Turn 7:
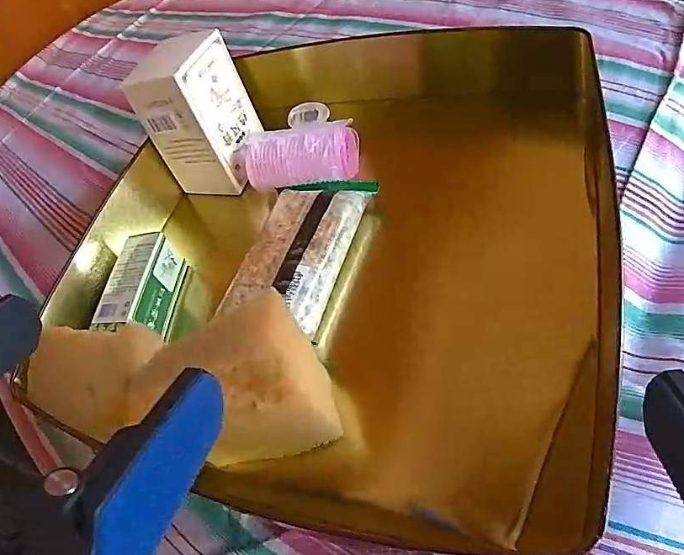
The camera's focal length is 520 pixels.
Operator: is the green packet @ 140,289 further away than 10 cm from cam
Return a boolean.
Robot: true
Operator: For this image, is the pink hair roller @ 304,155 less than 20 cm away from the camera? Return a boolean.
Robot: false
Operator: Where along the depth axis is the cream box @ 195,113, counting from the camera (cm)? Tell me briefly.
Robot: About 28 cm from the camera.
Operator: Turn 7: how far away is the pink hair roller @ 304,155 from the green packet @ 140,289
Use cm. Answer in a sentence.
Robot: I get 12 cm.
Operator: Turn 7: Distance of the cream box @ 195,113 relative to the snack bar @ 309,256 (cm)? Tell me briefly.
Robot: Close to 11 cm.
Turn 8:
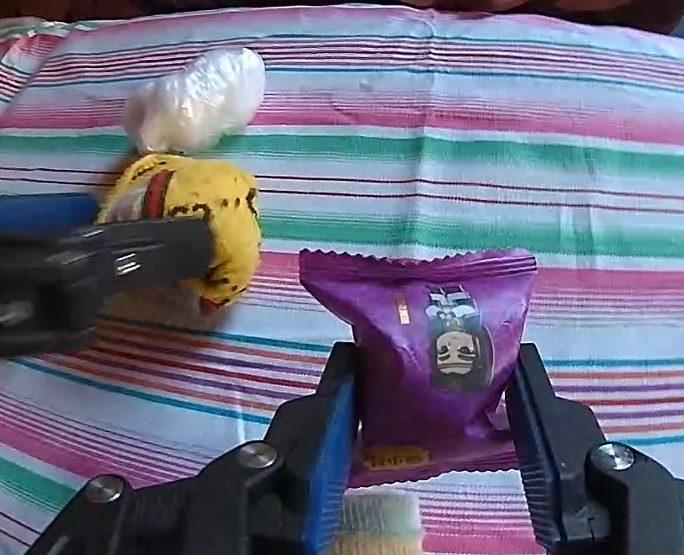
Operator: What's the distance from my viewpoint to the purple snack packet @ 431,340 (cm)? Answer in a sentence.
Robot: The purple snack packet @ 431,340 sits about 11 cm away.
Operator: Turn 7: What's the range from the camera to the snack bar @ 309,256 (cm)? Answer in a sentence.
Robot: Its depth is about 25 cm.
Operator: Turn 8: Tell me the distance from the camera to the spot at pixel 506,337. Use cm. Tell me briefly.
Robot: About 11 cm.
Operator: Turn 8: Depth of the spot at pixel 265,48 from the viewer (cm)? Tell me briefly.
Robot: Maybe 28 cm.
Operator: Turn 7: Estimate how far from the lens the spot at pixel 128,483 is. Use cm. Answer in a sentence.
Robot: It's about 8 cm away.
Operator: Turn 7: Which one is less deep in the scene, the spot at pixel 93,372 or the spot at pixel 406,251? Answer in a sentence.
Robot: The spot at pixel 93,372 is nearer.
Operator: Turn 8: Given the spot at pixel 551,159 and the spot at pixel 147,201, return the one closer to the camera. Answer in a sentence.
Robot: The spot at pixel 147,201 sits closer.
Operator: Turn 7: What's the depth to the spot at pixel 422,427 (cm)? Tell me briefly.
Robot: Close to 21 cm.
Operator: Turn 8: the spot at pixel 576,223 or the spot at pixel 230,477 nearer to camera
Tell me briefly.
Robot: The spot at pixel 230,477, it seems.
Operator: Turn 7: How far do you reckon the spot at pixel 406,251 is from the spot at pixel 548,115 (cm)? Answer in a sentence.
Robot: They're about 13 cm apart.
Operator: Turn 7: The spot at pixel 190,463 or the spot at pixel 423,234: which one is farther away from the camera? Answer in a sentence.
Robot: The spot at pixel 423,234 is further.
